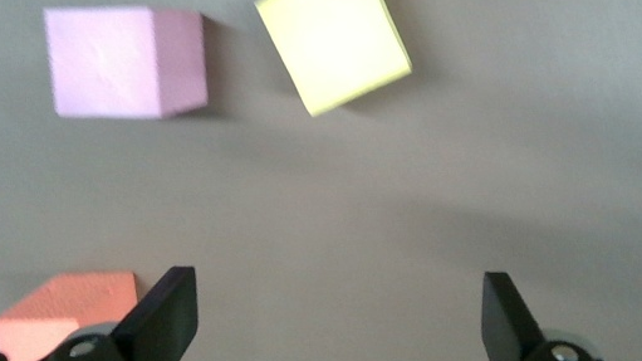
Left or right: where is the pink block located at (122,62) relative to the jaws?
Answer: Hmm, left.
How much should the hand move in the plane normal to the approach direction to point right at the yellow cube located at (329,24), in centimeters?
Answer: The gripper should go 1.1 centimeters to the left and 9.9 centimeters up.
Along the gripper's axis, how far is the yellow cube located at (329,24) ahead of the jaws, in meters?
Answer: About 0.096 meters.
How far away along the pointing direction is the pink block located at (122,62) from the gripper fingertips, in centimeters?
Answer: I'd say 10.9 centimeters.
